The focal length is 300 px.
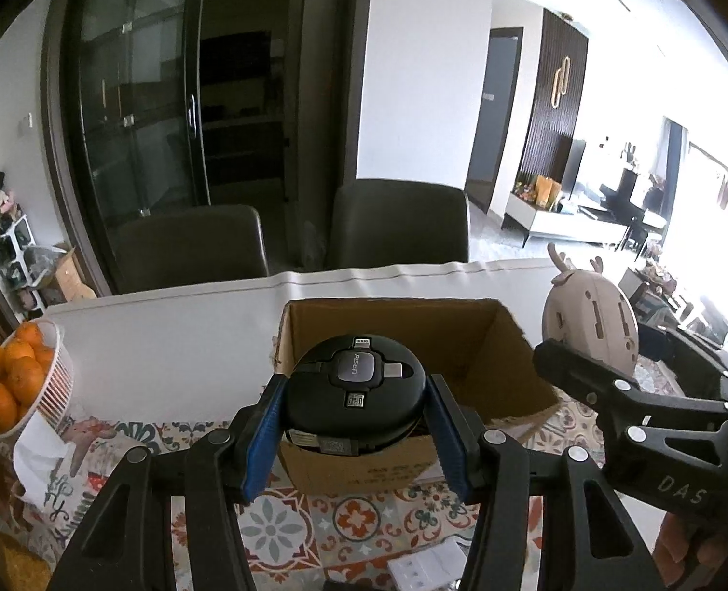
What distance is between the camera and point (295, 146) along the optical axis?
1.371 metres

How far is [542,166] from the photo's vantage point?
232.6cm

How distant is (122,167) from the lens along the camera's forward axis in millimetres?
1003

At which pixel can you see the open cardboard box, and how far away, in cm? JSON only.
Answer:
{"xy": [456, 333], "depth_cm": 33.2}

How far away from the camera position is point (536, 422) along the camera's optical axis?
204mm

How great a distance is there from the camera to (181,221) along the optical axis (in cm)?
52.0

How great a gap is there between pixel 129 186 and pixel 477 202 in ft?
10.895

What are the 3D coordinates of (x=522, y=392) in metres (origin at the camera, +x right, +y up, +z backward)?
(0.163, -0.097, -0.261)

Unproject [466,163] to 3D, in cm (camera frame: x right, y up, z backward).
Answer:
(54.6, 70.7, -140.4)

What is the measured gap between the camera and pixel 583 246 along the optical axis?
2.535 meters

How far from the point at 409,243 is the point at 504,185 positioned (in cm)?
239.4

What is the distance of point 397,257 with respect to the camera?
0.782 metres

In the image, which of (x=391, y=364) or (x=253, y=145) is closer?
(x=391, y=364)

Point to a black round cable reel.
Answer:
(355, 387)

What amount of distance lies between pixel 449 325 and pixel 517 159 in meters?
2.729

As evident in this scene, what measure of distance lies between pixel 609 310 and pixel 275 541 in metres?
0.345

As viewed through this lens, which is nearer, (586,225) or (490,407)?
(490,407)

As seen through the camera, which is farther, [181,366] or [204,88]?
[204,88]

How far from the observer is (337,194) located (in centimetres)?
72.2
